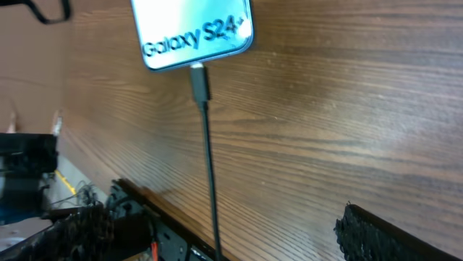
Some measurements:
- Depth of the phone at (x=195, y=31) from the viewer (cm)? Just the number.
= 12.8
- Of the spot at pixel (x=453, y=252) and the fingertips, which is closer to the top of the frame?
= the fingertips
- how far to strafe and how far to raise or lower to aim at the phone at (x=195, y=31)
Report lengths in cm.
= 1.9 to the left, 6.7 up
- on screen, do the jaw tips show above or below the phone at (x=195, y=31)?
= below
